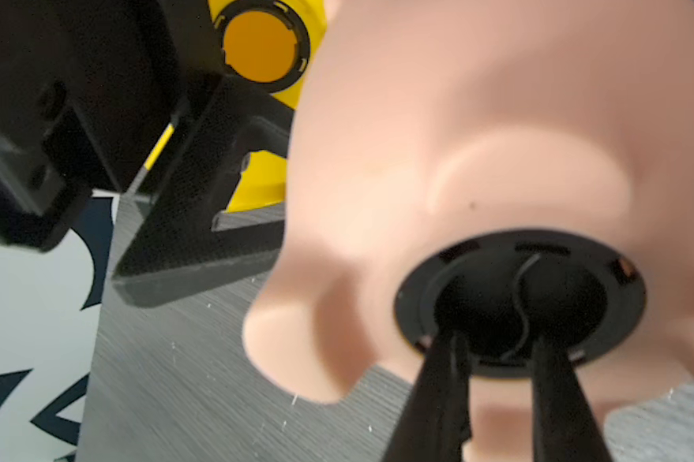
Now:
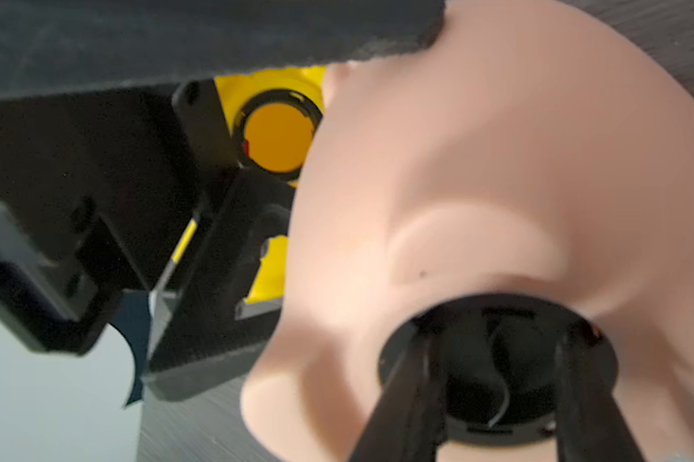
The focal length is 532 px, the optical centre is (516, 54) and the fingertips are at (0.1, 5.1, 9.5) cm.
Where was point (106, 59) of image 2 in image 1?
out of view
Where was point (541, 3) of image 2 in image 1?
out of view
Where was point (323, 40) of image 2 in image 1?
out of view
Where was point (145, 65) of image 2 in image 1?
out of view
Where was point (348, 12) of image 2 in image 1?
out of view
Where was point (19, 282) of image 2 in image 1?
out of view
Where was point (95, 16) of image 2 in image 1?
out of view
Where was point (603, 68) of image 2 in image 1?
out of view
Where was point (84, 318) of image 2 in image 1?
[48, 214]
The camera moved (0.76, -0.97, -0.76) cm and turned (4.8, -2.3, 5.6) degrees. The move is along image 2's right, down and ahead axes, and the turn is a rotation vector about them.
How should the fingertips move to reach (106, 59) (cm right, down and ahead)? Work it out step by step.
Match in image 1: out of view, so can't triangulate
Depth by eye ≈ 8.1 cm
Right of the camera = (x − centre x) × depth ÷ focal length = (106 − 516) × 8.1 ÷ 532 = -6.2 cm
Down from the camera = (y − centre y) × depth ÷ focal length = (59 − 54) × 8.1 ÷ 532 = 0.1 cm
Offset = (right, down, depth) − fingertips = (-6.2, 0.1, 8.1) − (0.1, 5.1, 9.5) = (-6.3, -5.0, -1.4) cm
If I closed now, would that point be between the fingertips? no
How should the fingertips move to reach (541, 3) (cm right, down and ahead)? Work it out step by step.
Match in image 1: out of view, so can't triangulate
Depth by eye ≈ 11.5 cm
Right of the camera = (x − centre x) × depth ÷ focal length = (541 − 516) × 11.5 ÷ 532 = 0.5 cm
Down from the camera = (y − centre y) × depth ÷ focal length = (3 − 54) × 11.5 ÷ 532 = -1.1 cm
Offset = (right, down, depth) − fingertips = (0.5, -1.1, 11.5) − (0.1, 5.1, 9.5) = (0.4, -6.2, 2.0) cm
If I closed now, would that point be between the fingertips? no
